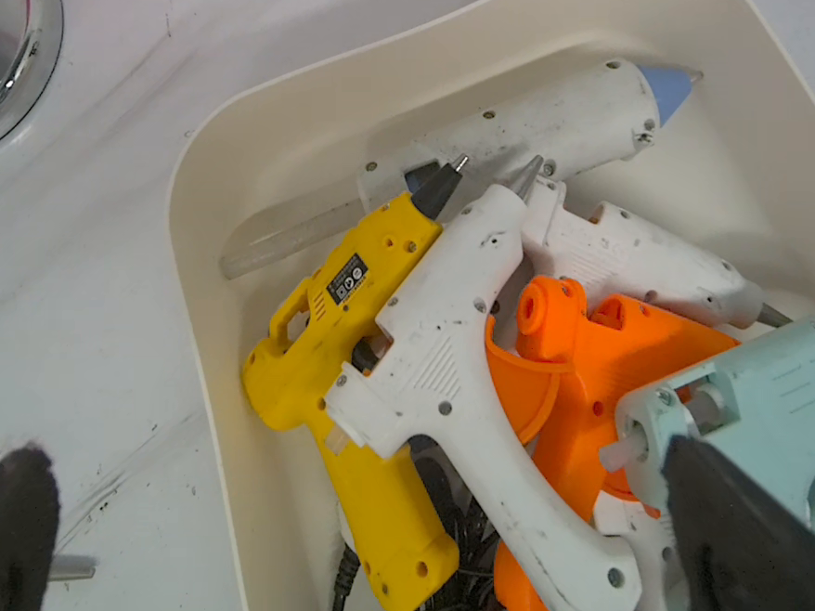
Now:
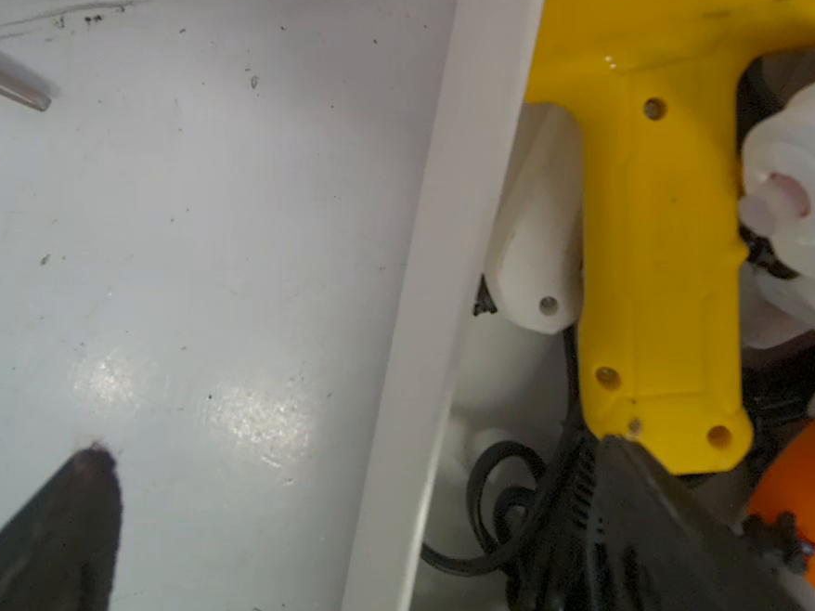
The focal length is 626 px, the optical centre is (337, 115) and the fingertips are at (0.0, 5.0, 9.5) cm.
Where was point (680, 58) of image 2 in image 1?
[318, 373]
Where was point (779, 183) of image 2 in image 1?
[336, 427]
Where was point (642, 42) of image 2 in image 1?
[299, 375]
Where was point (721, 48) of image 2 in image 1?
[330, 359]
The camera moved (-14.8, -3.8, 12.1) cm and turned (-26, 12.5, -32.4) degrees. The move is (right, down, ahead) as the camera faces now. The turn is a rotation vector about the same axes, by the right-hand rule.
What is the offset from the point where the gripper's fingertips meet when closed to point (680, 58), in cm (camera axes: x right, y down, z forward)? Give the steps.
Same point in image 1: (318, 373)
Lens distortion: small
Without the rotation = (318, 373) rotated by (26, -12.5, 32.4) degrees = (133, 7)
Parallax in x = 133 - 680 = -547 px
Pixels from centre = 133 - 337 = -204 px
Depth = (focal length * move right - pixels from centre * move ahead) / parallax = (626 * (-14.8) - (-204) * 12.1) / (-547) = (-9264.8 - (-2468.4)) / (-547) = -6796.4 / (-547) = 12.4 cm
Right of the camera = (x - centre x) * depth / focal length = (680 - 337) * 12.4 / 626 = 6.8 cm
Down from the camera = (y - centre y) * depth / focal length = (58 - 115) * 12.4 / 626 = -1.1 cm
Offset = (right, down, depth) - fingertips = (6.8, -1.1, 12.4) - (0.0, 5.0, 9.5) = (6.8, -6.1, 2.9) cm
Is that point where the fingertips would close? no
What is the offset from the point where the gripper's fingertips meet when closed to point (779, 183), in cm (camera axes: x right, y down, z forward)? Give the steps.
Same point in image 1: (336, 427)
Lens distortion: small
Without the rotation = (336, 427) rotated by (26, -12.5, 32.4) degrees = (126, 57)
Parallax in x = 126 - 779 = -653 px
Pixels from centre = 126 - 337 = -211 px
Depth = (focal length * move right - pixels from centre * move ahead) / parallax = (626 * (-14.8) - (-211) * 12.1) / (-653) = (-9264.8 - (-2553.1)) / (-653) = -6711.7 / (-653) = 10.3 cm
Right of the camera = (x - centre x) * depth / focal length = (779 - 337) * 10.3 / 626 = 7.3 cm
Down from the camera = (y - centre y) * depth / focal length = (183 - 115) * 10.3 / 626 = 1.1 cm
Offset = (right, down, depth) - fingertips = (7.3, 1.1, 10.3) - (0.0, 5.0, 9.5) = (7.3, -3.9, 0.8) cm
Is that point where the fingertips would close? no
